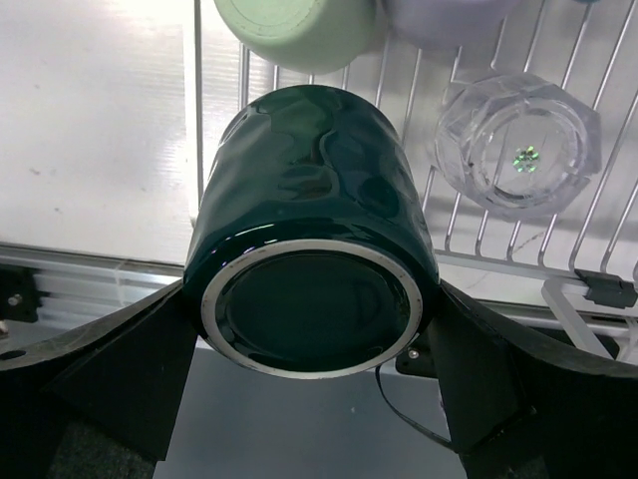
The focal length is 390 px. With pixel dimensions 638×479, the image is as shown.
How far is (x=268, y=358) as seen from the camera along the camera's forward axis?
0.441 feet

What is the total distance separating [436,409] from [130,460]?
0.398 meters

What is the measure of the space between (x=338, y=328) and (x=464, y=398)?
42 millimetres

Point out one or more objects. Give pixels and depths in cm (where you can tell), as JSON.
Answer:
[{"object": "lavender mug", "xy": [449, 12]}, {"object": "glass tumbler", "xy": [518, 150]}, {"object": "pale green mug", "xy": [299, 25], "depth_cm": 16.2}, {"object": "dark green mug", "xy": [314, 230], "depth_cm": 10.1}]

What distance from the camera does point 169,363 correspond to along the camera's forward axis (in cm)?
11.6

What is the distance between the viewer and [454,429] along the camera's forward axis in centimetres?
11.3

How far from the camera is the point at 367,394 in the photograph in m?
0.431

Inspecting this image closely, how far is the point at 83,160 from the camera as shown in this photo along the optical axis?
1.217 ft

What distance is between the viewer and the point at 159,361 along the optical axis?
0.356ft

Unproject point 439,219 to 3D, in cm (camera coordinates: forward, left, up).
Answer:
(34.5, -9.8, 1.6)

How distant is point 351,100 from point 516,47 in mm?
200

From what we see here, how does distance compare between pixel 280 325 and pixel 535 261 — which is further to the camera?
pixel 535 261

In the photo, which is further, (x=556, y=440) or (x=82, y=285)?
(x=82, y=285)

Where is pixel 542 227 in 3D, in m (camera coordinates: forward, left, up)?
(0.334, -0.185, 0.009)

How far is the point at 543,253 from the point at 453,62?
179 mm

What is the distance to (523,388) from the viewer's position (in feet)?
0.239

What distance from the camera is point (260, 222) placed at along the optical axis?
0.101 metres

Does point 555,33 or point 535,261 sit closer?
point 555,33
